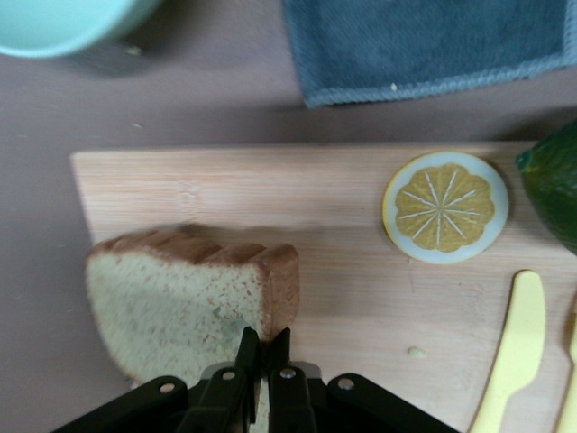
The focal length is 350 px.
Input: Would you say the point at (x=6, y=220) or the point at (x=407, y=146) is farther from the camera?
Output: the point at (x=6, y=220)
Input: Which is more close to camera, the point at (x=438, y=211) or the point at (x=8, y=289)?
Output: the point at (x=438, y=211)
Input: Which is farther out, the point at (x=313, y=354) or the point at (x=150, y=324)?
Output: the point at (x=313, y=354)
